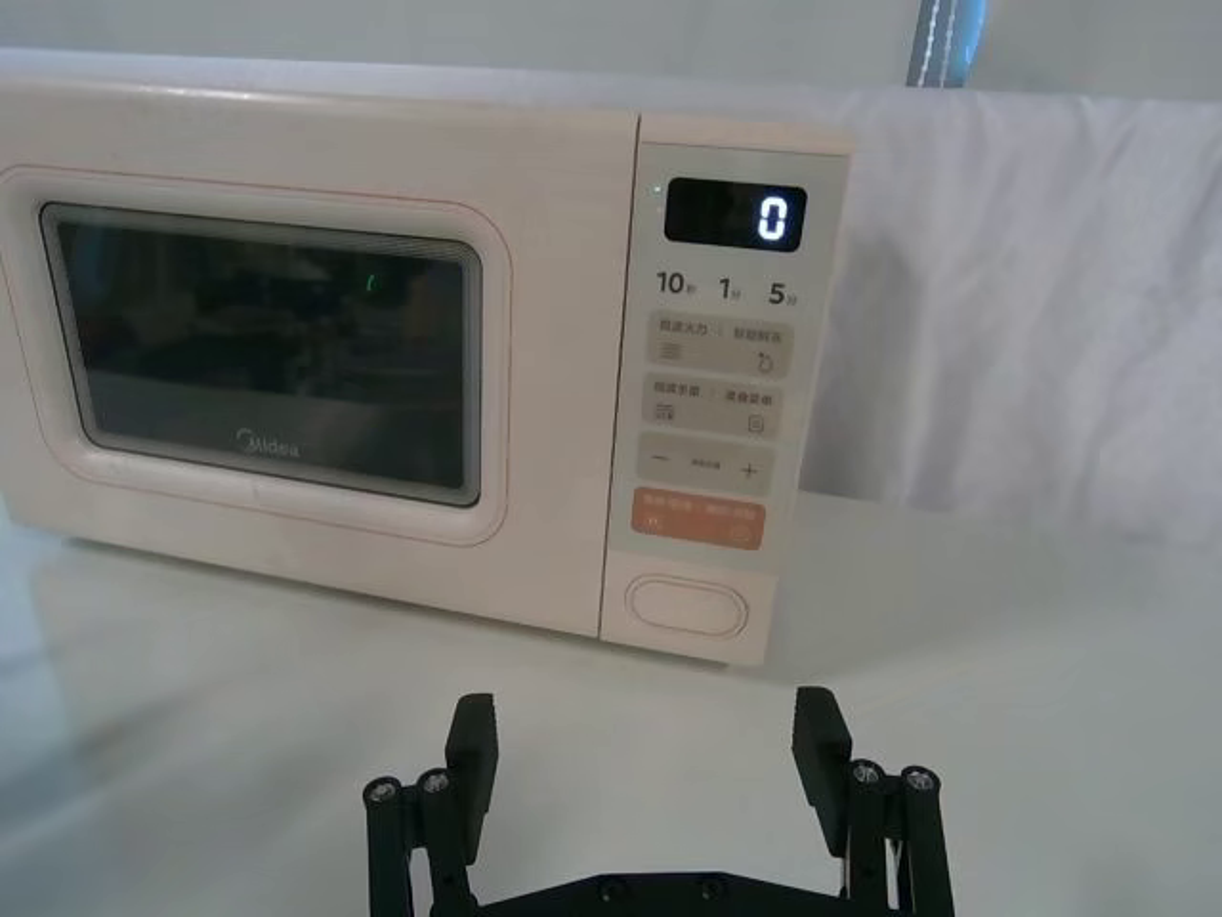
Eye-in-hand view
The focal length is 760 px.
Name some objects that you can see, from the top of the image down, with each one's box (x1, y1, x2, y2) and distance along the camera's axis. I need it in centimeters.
white microwave oven: [0, 52, 850, 663], 33.2 cm
white cloth: [802, 92, 1222, 546], 59.6 cm

